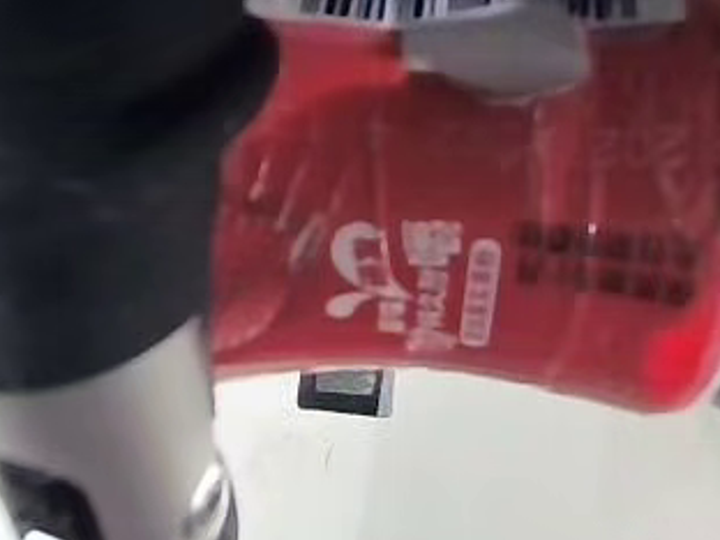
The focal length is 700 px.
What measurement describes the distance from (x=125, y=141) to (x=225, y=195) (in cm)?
3.0

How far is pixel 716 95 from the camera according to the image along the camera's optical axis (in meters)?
0.084

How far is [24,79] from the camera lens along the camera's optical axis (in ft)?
0.162

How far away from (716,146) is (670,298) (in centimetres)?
1.9

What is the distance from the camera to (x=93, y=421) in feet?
0.231

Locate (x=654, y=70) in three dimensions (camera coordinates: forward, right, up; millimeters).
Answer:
(85, 36, 25)

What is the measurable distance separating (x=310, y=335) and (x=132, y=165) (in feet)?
0.136

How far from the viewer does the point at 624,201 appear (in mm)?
86

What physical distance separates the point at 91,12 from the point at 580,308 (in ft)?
0.221

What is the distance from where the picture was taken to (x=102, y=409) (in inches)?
2.74

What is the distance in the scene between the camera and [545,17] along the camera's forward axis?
0.274 feet

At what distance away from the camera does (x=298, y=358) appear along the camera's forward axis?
0.094m

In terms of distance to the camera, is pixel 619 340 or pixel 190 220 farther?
pixel 619 340

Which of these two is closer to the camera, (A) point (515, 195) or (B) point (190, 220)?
(B) point (190, 220)

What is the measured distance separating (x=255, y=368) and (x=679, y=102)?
6.3cm

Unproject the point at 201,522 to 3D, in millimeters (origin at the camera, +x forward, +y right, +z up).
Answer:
(84, -19, -30)

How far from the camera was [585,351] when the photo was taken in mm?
93

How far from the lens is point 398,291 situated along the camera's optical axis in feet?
0.297

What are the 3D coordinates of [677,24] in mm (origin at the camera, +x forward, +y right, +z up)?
(85, 39, 30)

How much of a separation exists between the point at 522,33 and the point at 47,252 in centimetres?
6.0

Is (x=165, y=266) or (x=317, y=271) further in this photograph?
(x=317, y=271)
